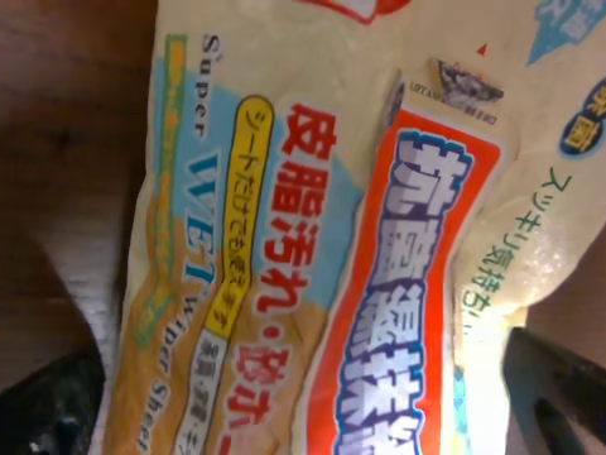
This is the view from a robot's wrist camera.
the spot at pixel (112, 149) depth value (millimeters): 85
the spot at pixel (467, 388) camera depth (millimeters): 107
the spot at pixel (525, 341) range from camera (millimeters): 90
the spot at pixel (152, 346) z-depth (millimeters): 74
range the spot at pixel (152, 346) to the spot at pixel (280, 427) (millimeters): 27
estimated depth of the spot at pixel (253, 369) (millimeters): 70
